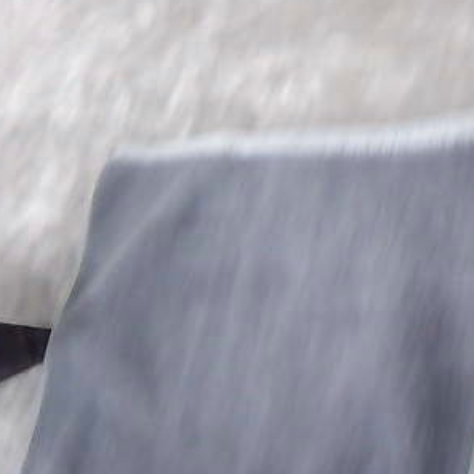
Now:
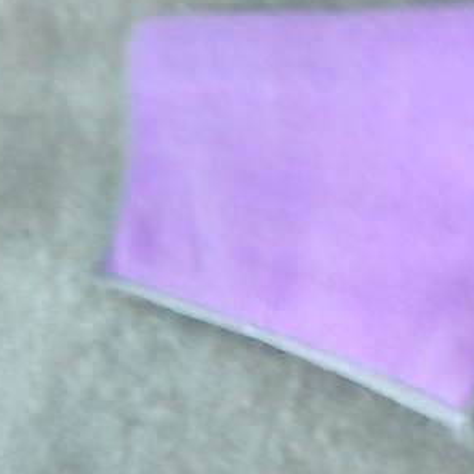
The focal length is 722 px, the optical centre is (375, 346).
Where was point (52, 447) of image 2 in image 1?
out of view
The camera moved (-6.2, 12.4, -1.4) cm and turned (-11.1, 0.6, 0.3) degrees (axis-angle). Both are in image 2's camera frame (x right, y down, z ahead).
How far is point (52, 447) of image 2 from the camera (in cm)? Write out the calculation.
Same point in image 1: out of view, so can't triangulate
Depth by eye ≈ 37.2 cm
